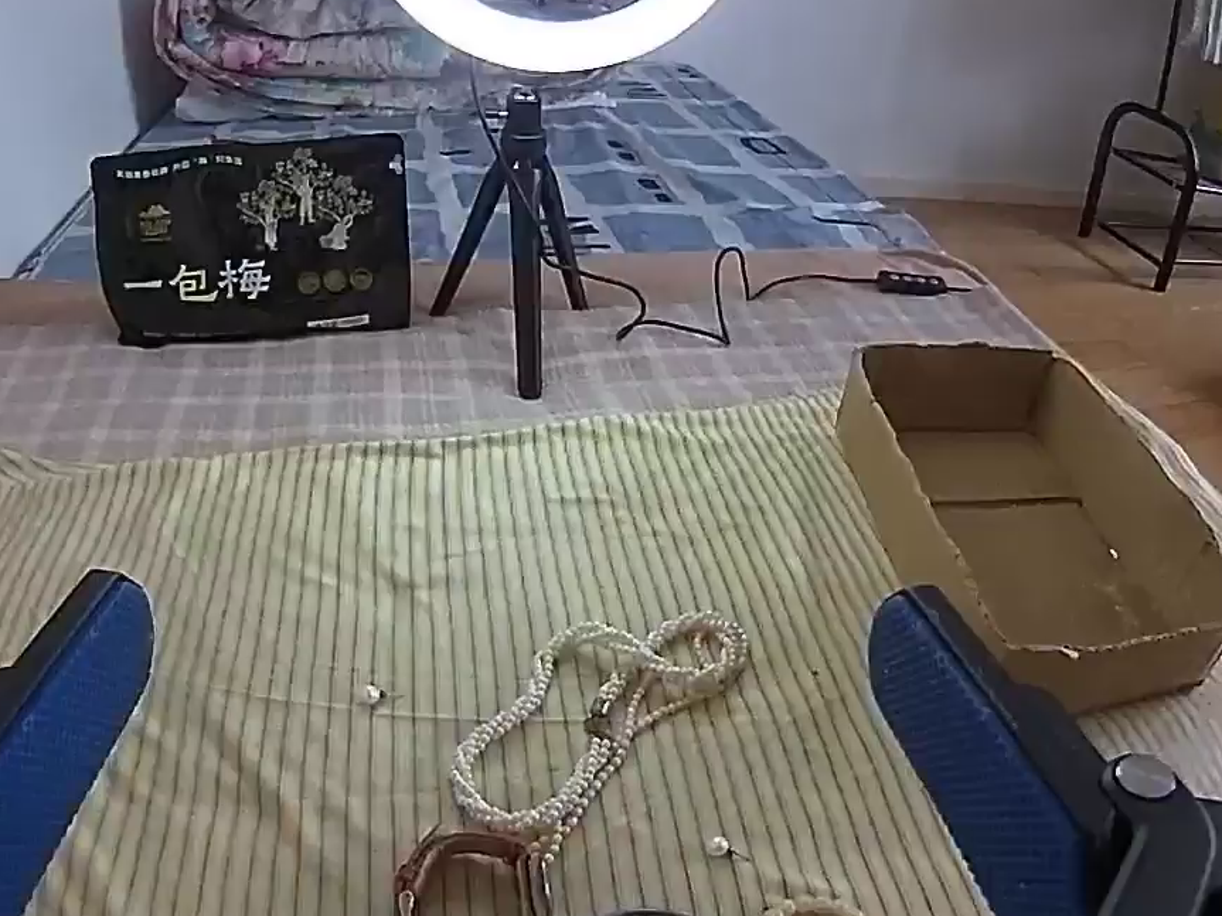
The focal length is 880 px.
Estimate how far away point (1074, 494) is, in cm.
46.4
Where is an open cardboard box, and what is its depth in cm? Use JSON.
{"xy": [1037, 527], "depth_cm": 44.0}
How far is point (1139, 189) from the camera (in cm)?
192.7
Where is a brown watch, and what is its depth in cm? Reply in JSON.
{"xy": [477, 902], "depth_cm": 27.4}
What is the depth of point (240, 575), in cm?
41.8
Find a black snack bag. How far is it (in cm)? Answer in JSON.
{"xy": [251, 258], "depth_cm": 61.5}
